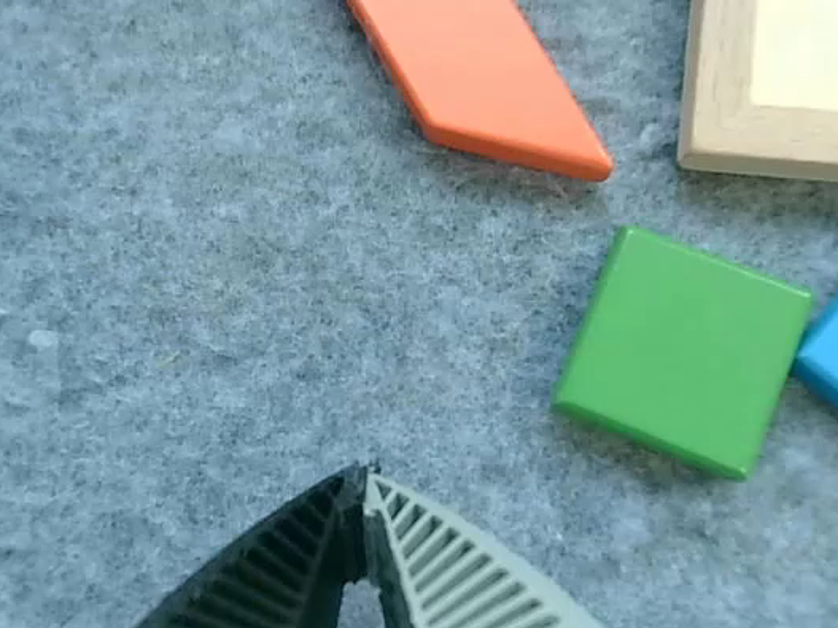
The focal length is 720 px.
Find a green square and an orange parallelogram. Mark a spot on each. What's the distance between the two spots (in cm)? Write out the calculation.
Green square: at (684, 348), depth: about 12.4 cm
Orange parallelogram: at (484, 88), depth: about 13.1 cm
Difference across the image: about 5.8 cm
Depth difference = 13.1 - 12.4 = 0.7 cm
Total distance = sqrt(difference across the image^2 + depth difference^2) = sqrt(5.8^2 + 0.7^2) = 5.8 cm
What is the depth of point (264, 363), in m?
0.14
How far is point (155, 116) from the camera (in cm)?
14.5
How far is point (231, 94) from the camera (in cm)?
14.4
